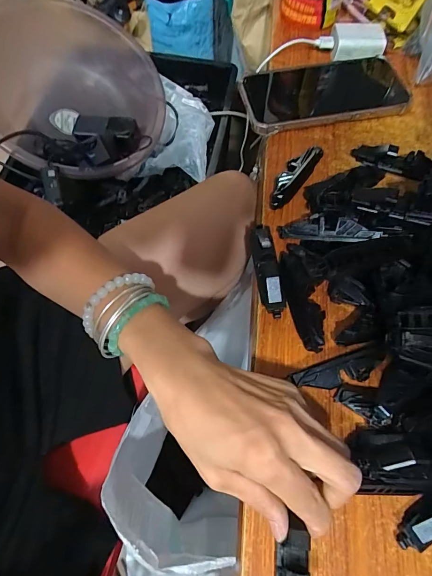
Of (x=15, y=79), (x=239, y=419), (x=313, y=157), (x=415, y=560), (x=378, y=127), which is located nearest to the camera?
(x=239, y=419)

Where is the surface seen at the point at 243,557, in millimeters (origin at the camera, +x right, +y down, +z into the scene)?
(16, 163, 209)

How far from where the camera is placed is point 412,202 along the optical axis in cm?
27.9

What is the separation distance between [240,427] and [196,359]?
55 millimetres

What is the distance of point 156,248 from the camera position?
35.1cm

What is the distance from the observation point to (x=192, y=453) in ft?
0.647

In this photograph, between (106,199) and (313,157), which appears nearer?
(313,157)

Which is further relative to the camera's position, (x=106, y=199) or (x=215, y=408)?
(x=106, y=199)

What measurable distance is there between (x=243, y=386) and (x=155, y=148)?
27.10 inches

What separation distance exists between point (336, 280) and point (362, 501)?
0.154 m

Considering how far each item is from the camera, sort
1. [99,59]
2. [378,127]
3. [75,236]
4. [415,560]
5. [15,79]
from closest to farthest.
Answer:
[415,560]
[75,236]
[378,127]
[15,79]
[99,59]

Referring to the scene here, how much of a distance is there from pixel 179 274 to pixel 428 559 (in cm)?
28.7

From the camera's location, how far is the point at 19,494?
1.050 ft

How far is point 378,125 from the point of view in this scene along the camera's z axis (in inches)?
14.75

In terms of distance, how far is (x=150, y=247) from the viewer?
0.350 metres

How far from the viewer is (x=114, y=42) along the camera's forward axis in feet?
2.772

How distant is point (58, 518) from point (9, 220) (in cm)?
29.8

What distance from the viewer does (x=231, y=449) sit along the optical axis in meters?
0.183

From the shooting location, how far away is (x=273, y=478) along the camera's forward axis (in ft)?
0.573

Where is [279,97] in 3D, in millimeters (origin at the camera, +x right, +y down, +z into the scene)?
(92, -274, 526)

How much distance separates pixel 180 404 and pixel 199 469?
0.038 metres

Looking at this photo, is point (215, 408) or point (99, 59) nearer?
point (215, 408)

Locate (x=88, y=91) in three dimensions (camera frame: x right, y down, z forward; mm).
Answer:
(-298, -455, 833)
